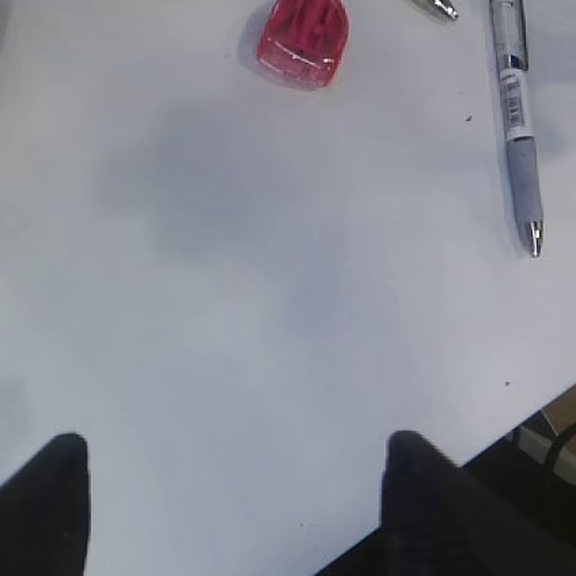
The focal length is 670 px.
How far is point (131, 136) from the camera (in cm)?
30.0
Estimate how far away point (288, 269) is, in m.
0.30
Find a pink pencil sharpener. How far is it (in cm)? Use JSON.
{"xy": [303, 40], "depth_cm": 29.8}
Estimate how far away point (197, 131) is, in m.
0.30
